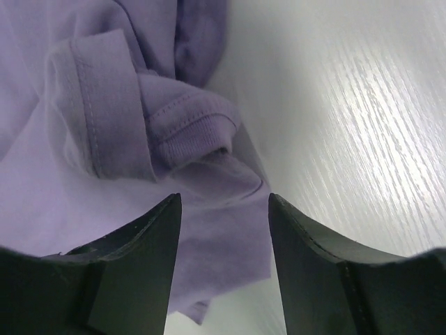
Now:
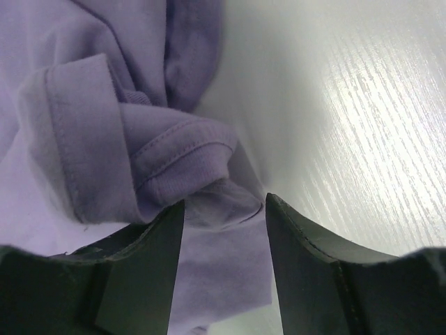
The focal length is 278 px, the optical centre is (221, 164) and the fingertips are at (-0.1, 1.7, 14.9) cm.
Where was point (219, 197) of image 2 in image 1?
[222, 170]
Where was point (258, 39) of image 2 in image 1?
[259, 34]
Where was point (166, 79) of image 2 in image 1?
[176, 59]
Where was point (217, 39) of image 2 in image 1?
[223, 25]
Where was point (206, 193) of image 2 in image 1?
[210, 165]
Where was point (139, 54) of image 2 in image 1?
[151, 35]
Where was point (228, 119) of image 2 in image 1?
[232, 100]
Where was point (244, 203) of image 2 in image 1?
[245, 179]
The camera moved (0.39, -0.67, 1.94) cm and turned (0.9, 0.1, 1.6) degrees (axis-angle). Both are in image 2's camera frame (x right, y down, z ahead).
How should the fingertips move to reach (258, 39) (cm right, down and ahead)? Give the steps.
Match in image 1: (259, 34)
Lens distortion: small
Without the rotation = (259, 34) rotated by (-0.9, -0.1, -1.6) degrees = (255, 38)
Parallax in x = 255 - 258 = -3 px, too small to triangulate
Estimated depth ~ 14.6 cm
Right of the camera = (x - centre x) * depth / focal length = (258 - 221) * 14.6 / 278 = 1.9 cm
Down from the camera = (y - centre y) * depth / focal length = (39 - 164) * 14.6 / 278 = -6.6 cm
From the fingertips = (right, down, depth) - fingertips = (1.9, -6.6, 14.6) - (-0.1, 1.7, 14.9) = (2.0, -8.3, -0.3) cm
Would the fingertips close on that exact spot? no
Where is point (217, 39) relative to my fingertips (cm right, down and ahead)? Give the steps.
Match in image 1: (223, 25)
Lens distortion: small
Without the rotation = (223, 25) rotated by (-0.9, -0.1, -1.6) degrees = (219, 30)
Parallax in y = 30 - 39 = -9 px, too small to triangulate
Estimated depth ~ 15.1 cm
Right of the camera = (x - centre x) * depth / focal length = (217 - 221) * 15.1 / 278 = -0.2 cm
Down from the camera = (y - centre y) * depth / focal length = (39 - 164) * 15.1 / 278 = -6.8 cm
From the fingertips = (right, down, depth) - fingertips = (-0.2, -6.8, 15.1) - (-0.1, 1.7, 14.9) = (-0.1, -8.5, 0.2) cm
Would the fingertips close on that exact spot? no
